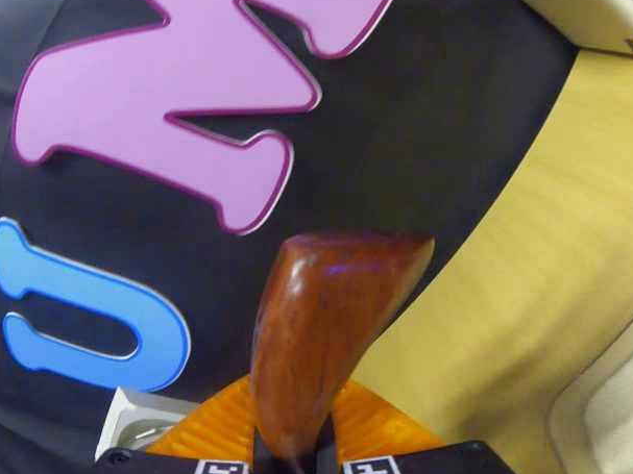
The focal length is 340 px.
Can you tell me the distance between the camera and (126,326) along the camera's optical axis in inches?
14.30

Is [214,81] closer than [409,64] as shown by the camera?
Yes

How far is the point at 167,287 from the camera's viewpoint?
350 millimetres

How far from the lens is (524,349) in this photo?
34.2 cm

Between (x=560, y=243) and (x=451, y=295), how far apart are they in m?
0.208

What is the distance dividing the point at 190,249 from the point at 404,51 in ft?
1.072

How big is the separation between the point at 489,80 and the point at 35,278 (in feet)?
2.041

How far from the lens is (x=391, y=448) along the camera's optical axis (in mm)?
79

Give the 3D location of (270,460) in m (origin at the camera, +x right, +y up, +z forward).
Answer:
(-0.011, -0.072, 0.074)

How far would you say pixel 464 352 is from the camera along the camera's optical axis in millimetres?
422

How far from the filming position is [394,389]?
510mm

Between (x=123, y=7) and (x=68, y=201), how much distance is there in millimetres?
226

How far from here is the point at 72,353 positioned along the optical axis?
36.3cm

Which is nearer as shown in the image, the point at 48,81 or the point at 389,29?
the point at 48,81

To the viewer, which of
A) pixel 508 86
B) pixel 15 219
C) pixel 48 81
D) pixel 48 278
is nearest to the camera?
pixel 48 81

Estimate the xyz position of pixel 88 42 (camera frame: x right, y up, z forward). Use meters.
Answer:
(-0.197, 0.198, 0.195)

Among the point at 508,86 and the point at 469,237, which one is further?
the point at 469,237

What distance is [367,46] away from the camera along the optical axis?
0.271m

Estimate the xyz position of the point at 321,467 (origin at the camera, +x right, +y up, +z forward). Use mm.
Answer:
(4, -71, 71)

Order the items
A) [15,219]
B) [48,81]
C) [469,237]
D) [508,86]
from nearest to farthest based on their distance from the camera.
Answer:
[48,81] < [15,219] < [508,86] < [469,237]

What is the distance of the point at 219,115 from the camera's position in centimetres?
26.7

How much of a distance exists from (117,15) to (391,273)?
32.1 centimetres

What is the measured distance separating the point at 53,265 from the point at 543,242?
605 millimetres
